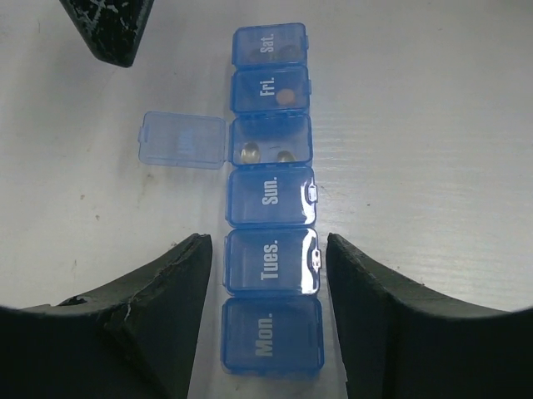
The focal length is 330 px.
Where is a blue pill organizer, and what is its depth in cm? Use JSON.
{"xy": [269, 45], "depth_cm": 17.0}
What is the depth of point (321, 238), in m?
0.156
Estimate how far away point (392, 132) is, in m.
0.170
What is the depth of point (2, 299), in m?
0.167
